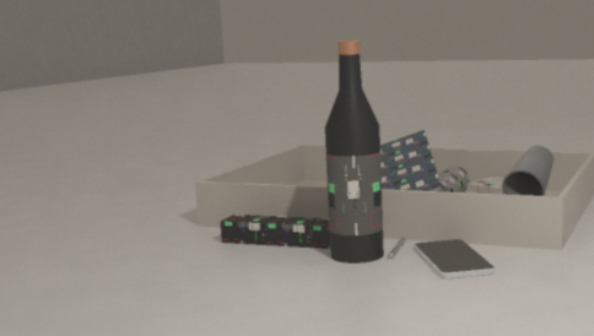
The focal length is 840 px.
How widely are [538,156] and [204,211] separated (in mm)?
564

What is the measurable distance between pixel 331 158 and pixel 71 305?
38.0 cm

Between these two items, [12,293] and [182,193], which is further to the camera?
[182,193]

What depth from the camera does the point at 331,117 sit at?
114.5 cm

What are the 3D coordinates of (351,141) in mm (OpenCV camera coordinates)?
(73, -35, 1127)

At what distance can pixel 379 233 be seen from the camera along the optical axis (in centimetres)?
116.6

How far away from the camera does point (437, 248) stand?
117.8 cm

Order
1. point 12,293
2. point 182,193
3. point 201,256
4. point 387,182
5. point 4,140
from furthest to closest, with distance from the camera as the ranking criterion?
point 4,140 > point 182,193 > point 387,182 > point 201,256 > point 12,293

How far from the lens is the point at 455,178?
147.2cm

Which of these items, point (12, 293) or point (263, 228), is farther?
point (263, 228)

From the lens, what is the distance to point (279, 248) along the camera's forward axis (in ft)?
4.13

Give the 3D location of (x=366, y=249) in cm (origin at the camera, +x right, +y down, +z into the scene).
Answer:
(9.5, 11.2, 115.5)

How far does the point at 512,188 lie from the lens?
139.0 cm

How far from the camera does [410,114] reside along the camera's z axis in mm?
2842

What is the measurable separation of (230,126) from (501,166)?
1.31 metres

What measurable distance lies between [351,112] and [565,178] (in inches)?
23.09

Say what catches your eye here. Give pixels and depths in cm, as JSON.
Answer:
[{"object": "cup", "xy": [533, 164], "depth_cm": 135.2}, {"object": "phone", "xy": [453, 259], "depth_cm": 112.0}, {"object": "box", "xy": [276, 231], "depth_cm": 126.6}, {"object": "bottle", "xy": [354, 167], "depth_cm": 113.3}]

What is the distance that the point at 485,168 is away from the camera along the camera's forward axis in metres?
1.59
